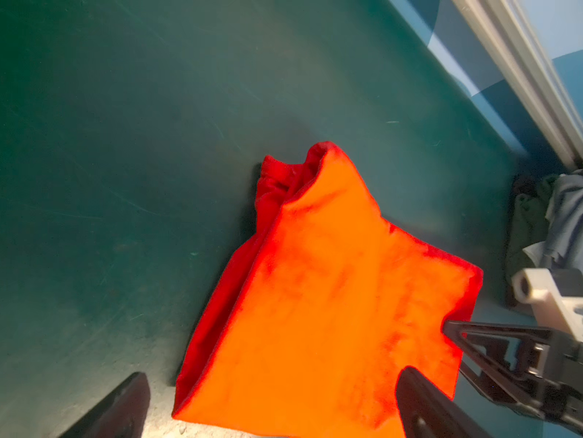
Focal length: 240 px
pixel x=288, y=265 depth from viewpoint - 18 cm.
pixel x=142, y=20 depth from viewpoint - 17 cm.
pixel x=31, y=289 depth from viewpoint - 12 cm.
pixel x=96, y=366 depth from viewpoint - 14 cm.
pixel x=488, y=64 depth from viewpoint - 37 cm.
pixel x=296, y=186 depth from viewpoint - 19 cm.
